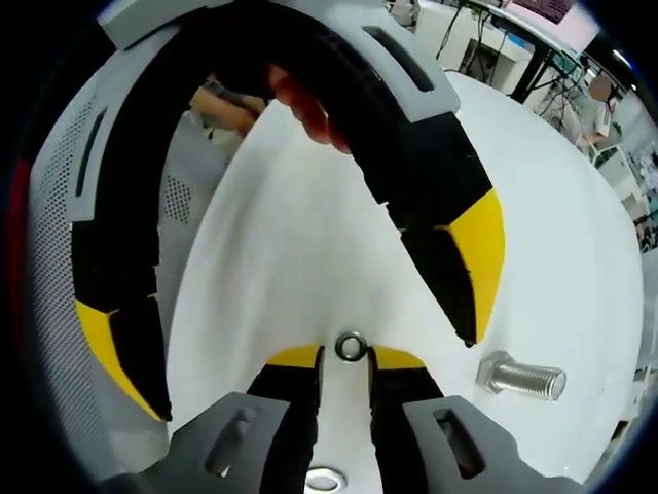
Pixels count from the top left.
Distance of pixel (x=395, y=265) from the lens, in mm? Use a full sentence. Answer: Measured from the camera, pixel (x=395, y=265) is 136 millimeters away.
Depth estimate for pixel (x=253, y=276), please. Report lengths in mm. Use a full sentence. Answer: Along the camera's viewing axis, pixel (x=253, y=276) is 134 millimeters out.
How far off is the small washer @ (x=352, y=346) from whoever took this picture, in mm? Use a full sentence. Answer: Seen from the camera, the small washer @ (x=352, y=346) lies at a depth of 122 millimeters.
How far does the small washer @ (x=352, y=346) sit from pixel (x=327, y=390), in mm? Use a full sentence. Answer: Measured in 3D, the distance from pixel (x=327, y=390) to the small washer @ (x=352, y=346) is 33 millimeters.
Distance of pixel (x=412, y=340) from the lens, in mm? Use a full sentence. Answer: In camera coordinates, pixel (x=412, y=340) has a depth of 122 millimeters.
